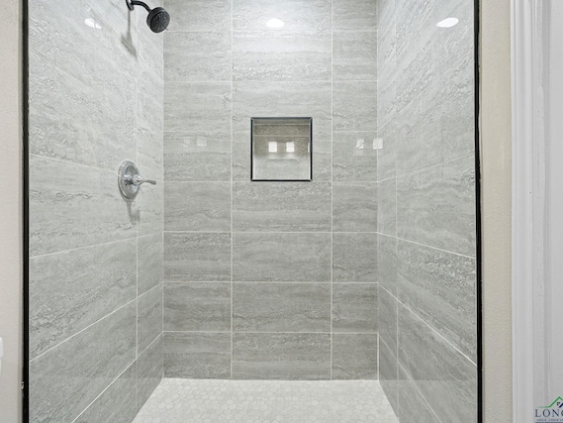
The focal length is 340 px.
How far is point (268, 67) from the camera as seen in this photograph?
74.8 inches

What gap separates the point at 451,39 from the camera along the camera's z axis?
3.37 ft

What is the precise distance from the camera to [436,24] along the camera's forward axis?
3.76ft

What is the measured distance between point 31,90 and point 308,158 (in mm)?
1298

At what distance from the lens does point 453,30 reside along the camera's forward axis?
1.02m

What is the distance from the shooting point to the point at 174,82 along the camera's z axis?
1909 mm

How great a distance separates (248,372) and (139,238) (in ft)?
3.17

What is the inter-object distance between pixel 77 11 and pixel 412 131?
130cm

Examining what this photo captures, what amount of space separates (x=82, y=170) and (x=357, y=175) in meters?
1.32

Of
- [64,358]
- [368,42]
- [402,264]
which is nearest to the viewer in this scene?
[64,358]

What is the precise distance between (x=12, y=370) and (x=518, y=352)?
1250 mm

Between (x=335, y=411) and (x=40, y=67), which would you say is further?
(x=335, y=411)

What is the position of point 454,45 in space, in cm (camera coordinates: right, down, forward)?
(52, -50, 101)

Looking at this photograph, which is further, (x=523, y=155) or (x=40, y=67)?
(x=40, y=67)

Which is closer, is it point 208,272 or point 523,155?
point 523,155

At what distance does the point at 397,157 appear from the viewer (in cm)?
158

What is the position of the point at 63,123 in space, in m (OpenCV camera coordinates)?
(-0.70, -0.28, 1.10)

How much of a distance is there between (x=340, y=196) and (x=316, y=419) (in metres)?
1.11

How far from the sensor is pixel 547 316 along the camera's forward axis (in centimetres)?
69

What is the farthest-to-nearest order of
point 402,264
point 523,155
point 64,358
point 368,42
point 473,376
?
point 368,42
point 402,264
point 64,358
point 473,376
point 523,155

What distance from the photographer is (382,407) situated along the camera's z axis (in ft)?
5.45

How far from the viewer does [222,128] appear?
6.26ft

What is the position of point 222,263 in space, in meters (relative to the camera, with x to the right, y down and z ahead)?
(-0.33, 0.29, 1.92)
